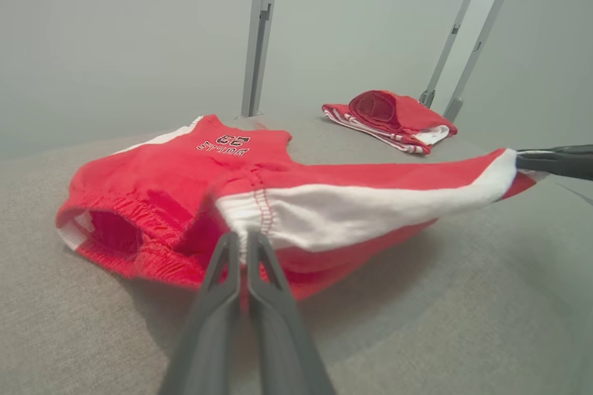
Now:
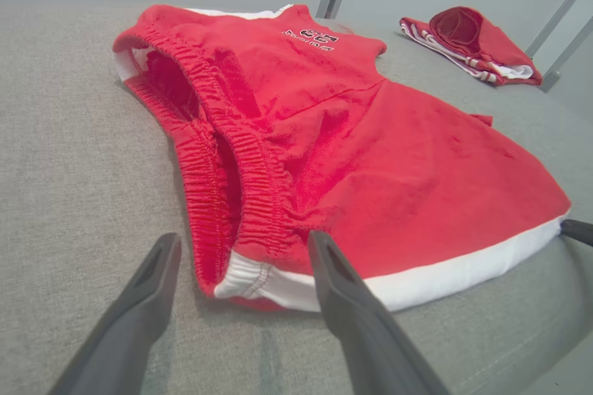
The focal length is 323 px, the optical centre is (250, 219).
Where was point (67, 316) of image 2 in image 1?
out of view
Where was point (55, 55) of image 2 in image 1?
out of view
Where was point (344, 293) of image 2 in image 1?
on the gripper
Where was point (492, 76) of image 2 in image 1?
[418, 147]
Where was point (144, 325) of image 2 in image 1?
on the gripper
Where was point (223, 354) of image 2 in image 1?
out of view
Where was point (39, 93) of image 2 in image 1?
out of view
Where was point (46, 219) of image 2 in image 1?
out of view
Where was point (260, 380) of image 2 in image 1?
out of view
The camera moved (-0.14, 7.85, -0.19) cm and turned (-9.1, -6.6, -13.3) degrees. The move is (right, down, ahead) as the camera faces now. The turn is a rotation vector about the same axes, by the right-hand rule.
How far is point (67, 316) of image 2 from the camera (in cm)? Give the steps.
Match in image 1: out of view, so can't triangulate
Depth ≈ 12.9 cm
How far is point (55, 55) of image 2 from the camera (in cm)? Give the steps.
Match in image 1: out of view, so can't triangulate
Depth ≈ 23.5 cm
